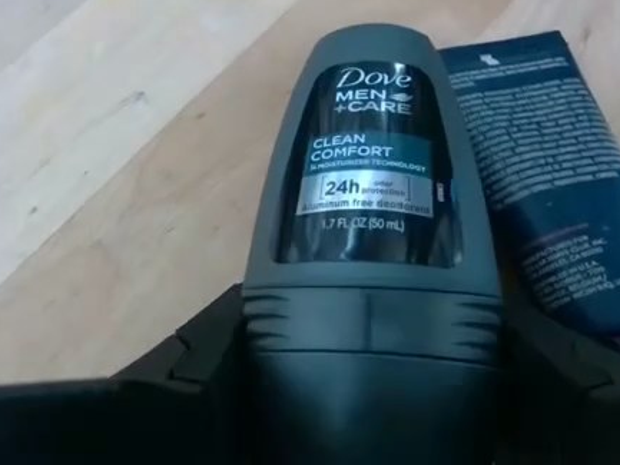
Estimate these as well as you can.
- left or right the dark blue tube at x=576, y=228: right
